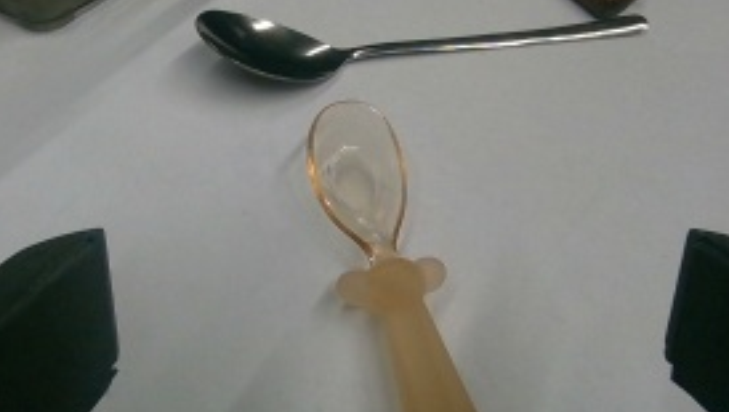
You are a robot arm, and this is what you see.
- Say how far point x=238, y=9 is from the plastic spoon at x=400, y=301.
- My estimate is 0.139 m.
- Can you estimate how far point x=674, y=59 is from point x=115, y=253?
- It comes to 0.223 m.
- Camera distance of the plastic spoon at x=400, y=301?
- That's 0.141 m.
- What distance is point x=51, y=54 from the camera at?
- I'd estimate 0.191 m.
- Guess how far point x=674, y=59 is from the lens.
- Somewhere near 0.239 m.
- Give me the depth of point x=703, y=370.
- Depth: 0.083 m.
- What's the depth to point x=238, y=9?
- The camera is 0.220 m from point x=238, y=9.
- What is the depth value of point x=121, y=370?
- Point x=121, y=370 sits about 0.129 m away.
